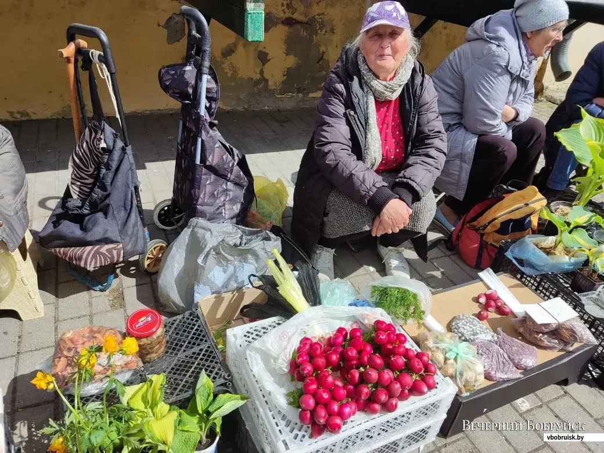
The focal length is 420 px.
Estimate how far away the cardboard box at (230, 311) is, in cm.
240.4
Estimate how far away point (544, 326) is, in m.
2.312
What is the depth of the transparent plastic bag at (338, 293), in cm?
254.7
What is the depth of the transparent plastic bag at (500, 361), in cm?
211.5
